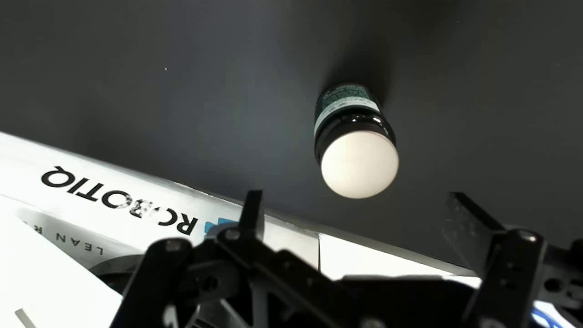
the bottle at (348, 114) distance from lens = 0.25 m
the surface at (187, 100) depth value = 0.35 m
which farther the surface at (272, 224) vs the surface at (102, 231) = the surface at (272, 224)
